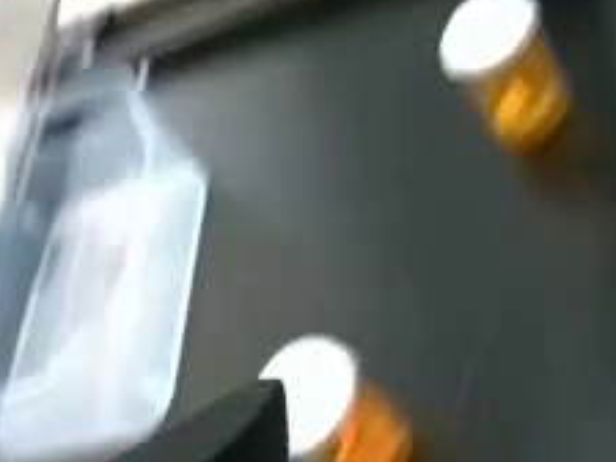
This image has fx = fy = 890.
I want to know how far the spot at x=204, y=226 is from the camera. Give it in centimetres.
54.6 centimetres.
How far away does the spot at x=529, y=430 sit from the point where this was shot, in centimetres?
36.7 centimetres.
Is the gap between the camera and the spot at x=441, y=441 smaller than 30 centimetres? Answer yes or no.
No.
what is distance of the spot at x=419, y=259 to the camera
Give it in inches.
17.7 inches.
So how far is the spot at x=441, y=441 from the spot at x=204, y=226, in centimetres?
22.0 centimetres.
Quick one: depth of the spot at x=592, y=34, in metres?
0.471 metres.
